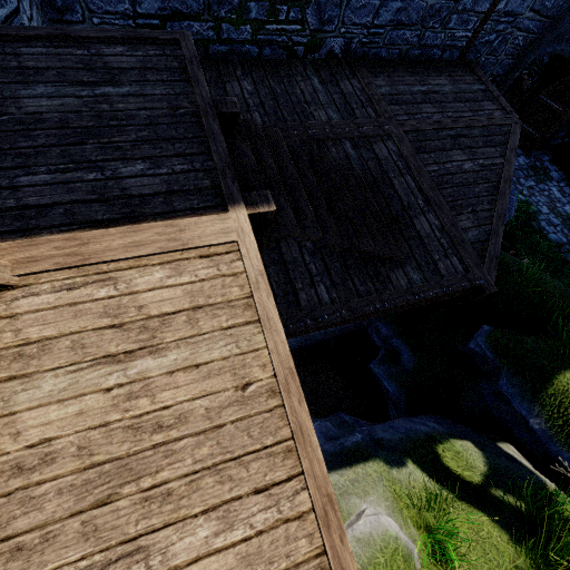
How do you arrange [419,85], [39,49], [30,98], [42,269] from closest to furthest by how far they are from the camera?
[42,269]
[30,98]
[39,49]
[419,85]

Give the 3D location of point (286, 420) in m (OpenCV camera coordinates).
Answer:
(0.02, 0.98, 2.68)

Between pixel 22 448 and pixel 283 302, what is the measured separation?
11.4ft

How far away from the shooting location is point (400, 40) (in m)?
8.28

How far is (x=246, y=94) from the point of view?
710 cm

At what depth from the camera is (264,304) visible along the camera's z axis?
2992 mm

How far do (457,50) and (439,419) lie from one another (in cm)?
917

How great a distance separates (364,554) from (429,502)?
1366 millimetres

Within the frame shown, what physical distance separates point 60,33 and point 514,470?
8194 mm

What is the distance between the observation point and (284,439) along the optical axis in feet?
8.65

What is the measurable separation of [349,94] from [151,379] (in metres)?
7.56

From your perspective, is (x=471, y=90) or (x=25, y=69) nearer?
(x=25, y=69)

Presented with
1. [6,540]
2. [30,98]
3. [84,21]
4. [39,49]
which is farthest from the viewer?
[84,21]

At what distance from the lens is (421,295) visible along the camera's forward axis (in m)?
5.80

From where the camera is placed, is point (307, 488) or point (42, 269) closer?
point (307, 488)

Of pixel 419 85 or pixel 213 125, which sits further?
pixel 419 85

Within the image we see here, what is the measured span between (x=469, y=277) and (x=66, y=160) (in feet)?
19.9

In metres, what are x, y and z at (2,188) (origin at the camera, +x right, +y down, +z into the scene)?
(-2.40, -0.83, 3.01)

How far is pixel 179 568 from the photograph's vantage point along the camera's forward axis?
88.0 inches

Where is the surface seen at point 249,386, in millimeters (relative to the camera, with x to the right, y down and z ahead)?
(-260, 751, 2728)

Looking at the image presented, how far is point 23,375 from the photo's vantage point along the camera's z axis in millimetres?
2482

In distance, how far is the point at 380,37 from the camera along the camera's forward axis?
8.05 metres

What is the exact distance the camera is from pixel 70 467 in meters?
2.32
